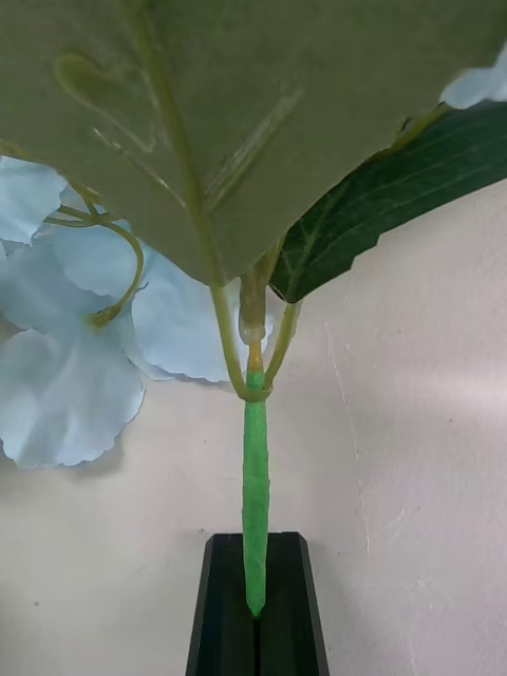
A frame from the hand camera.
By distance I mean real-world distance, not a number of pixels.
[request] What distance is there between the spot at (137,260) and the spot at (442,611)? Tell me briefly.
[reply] Around 11.6 centimetres, point to point.
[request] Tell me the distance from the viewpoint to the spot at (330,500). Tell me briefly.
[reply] Looks like 10.4 centimetres.
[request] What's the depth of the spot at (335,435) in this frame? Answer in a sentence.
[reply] Its depth is about 10.6 centimetres.
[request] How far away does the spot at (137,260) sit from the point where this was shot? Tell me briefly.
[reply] Close to 11.4 centimetres.
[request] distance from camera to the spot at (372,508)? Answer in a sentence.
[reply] The spot at (372,508) sits about 10.3 centimetres away.
